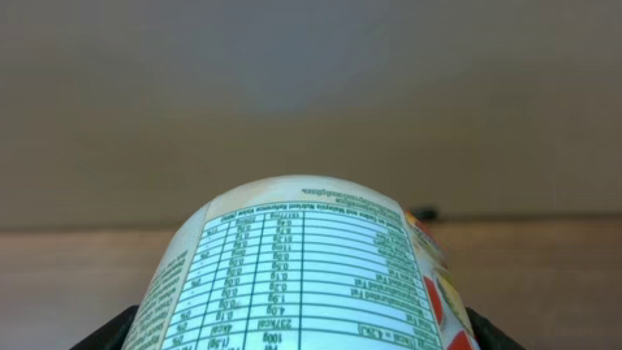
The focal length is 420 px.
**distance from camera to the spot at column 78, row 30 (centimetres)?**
Roughly 19.7 centimetres

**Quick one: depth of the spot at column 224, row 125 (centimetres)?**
Roughly 25.5 centimetres

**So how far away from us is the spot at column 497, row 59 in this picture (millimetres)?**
Roughly 219 millimetres

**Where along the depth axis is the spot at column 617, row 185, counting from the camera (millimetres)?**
Roughly 321 millimetres

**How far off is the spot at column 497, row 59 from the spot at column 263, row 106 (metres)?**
Roughly 0.128 metres

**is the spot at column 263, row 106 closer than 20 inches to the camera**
Yes

